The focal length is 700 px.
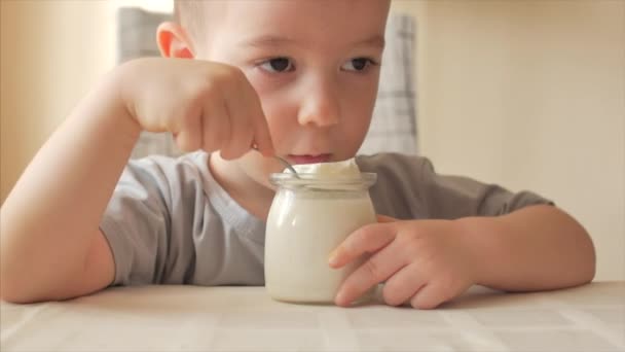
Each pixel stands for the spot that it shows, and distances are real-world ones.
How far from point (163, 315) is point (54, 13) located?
47.5 inches

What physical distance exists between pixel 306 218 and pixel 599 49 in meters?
1.10

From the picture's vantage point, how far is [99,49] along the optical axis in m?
1.57

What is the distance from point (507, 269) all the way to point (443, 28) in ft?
3.48

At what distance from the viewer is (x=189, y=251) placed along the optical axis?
84 centimetres

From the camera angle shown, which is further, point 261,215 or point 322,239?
point 261,215

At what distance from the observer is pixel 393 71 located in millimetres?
1338

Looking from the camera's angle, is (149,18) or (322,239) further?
(149,18)

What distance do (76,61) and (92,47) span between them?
45mm

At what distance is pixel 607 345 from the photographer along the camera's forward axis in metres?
0.45

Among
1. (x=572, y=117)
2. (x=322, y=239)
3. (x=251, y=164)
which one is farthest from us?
(x=572, y=117)

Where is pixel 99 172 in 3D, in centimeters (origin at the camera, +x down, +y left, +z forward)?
(0, 19, 61)

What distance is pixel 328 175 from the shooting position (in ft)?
1.94

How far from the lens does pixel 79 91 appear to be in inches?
61.7

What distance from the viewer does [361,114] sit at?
81 centimetres

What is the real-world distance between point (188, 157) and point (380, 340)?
1.76ft

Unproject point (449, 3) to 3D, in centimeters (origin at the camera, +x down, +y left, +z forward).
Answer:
(-40, -32, 161)

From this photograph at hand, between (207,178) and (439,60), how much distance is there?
0.92 metres

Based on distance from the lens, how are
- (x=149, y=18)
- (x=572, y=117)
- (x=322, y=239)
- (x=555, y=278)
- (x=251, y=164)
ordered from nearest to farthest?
(x=322, y=239) < (x=555, y=278) < (x=251, y=164) < (x=149, y=18) < (x=572, y=117)

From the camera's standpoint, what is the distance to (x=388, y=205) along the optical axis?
952 mm

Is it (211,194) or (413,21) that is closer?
(211,194)

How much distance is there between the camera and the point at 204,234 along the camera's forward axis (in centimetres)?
83

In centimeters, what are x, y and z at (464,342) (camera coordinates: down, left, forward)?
(11, -10, 46)
